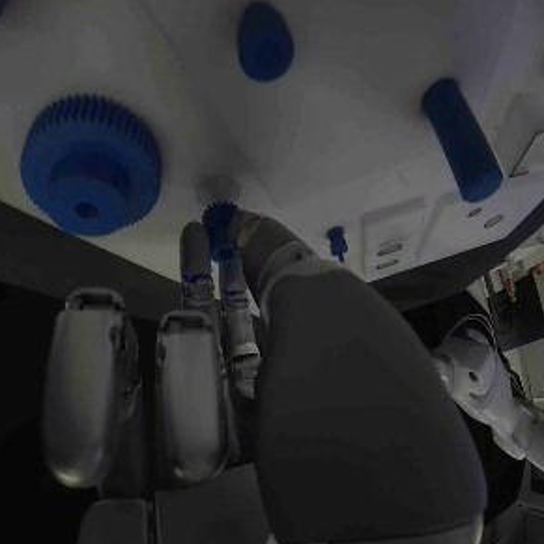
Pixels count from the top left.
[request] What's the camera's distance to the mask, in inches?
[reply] The camera can't see the mask from here.
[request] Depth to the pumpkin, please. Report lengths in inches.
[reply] This photo doesn't show any pumpkin.
